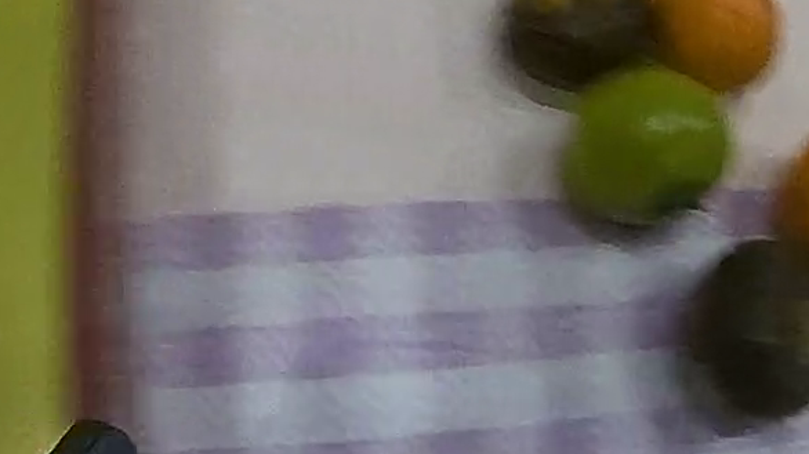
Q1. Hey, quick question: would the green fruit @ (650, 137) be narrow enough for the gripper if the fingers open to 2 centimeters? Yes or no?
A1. no

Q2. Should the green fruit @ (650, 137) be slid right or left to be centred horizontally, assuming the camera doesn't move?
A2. left

